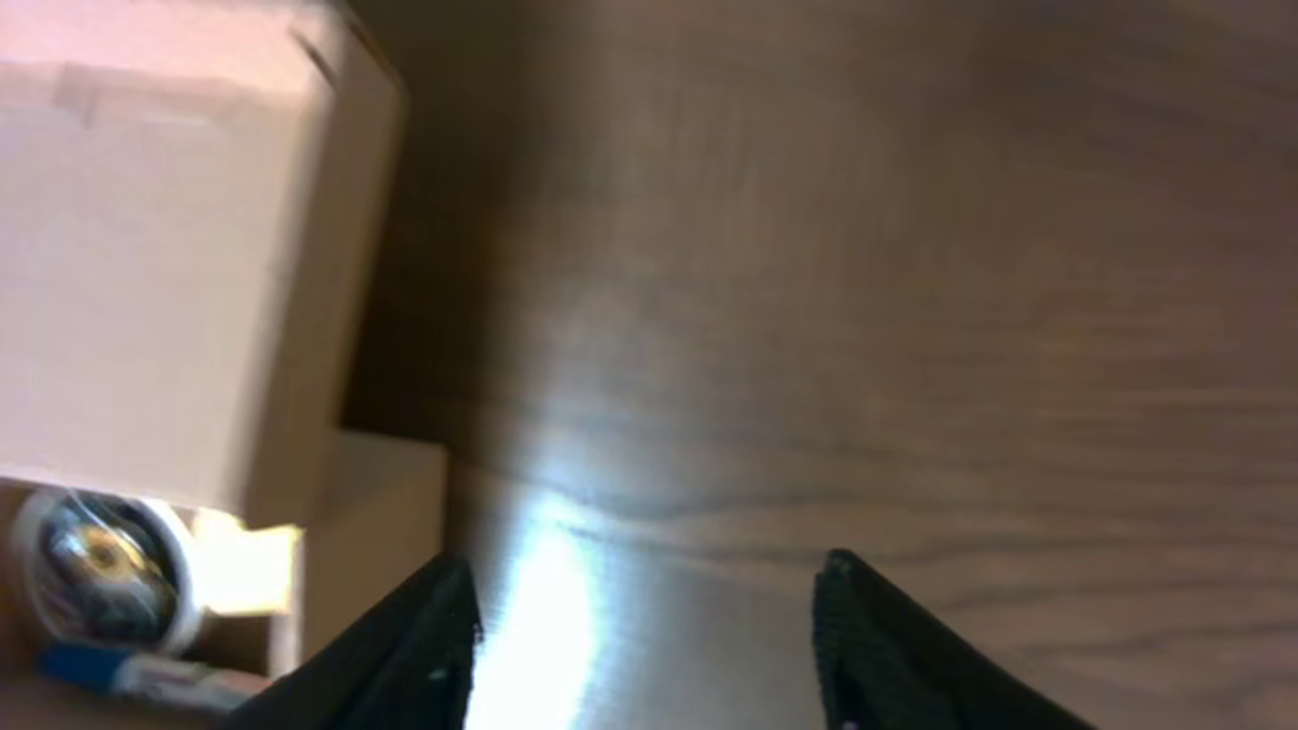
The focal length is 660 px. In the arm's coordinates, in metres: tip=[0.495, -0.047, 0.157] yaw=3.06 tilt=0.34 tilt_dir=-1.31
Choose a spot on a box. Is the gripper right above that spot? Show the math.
Box: pixel (199, 114)
Spot straight below the gripper: (695, 403)
Offset right in the picture ≈ -0.144 m
Offset up in the picture ≈ 0.097 m
Picture right, in the arm's axes = (cos(yaw), sin(yaw)) = (cos(3.06), sin(3.06)) = (-0.997, 0.082)
Picture up, in the arm's axes = (-sin(yaw), cos(yaw)) = (-0.082, -0.997)
Move = offset right * picture right + offset up * picture up = -0.144 * (-0.997, 0.082) + 0.097 * (-0.082, -0.997) = (0.136, -0.109) m
New position = tip + move = (0.495, -0.047) + (0.136, -0.109) = (0.631, -0.156) m
Length of the move = sqrt(0.136^2 + (-0.109)^2) = 0.174 m
Lined up (within 0.02 m)? 0.174 >= 0.02, so no
